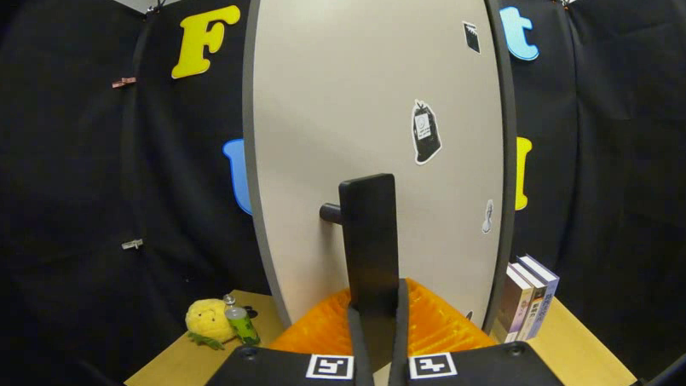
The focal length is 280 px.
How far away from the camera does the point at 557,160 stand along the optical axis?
2.673 ft

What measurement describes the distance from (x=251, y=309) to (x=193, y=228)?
1.205 feet

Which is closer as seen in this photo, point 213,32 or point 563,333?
point 563,333

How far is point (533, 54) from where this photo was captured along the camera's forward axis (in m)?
0.736

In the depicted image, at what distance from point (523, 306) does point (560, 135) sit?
2.449ft

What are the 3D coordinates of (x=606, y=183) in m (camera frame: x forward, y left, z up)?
(0.683, -0.949, 0.003)

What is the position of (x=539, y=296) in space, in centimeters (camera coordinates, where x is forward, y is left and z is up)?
(47.7, -42.7, -29.0)

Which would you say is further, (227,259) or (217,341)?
(227,259)

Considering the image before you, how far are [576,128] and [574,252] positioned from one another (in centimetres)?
59.1

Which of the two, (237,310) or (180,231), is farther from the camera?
(180,231)

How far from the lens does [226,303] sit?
24.95 inches

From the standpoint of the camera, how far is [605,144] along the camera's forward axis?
0.669 m

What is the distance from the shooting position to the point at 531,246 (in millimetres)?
898

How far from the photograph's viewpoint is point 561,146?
80.1 cm

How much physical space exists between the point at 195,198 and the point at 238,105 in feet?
1.253

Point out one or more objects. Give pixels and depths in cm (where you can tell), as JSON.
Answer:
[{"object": "black upright bar handle", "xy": [368, 229]}, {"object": "cabinet", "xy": [506, 144], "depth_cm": 34.4}, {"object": "small green bottle", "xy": [242, 325], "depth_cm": 62.9}, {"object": "wooden table", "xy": [582, 365]}, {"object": "yellow plush toy", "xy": [208, 321], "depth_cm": 64.4}]

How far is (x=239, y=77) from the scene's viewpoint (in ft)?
2.601

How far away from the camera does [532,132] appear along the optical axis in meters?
0.808
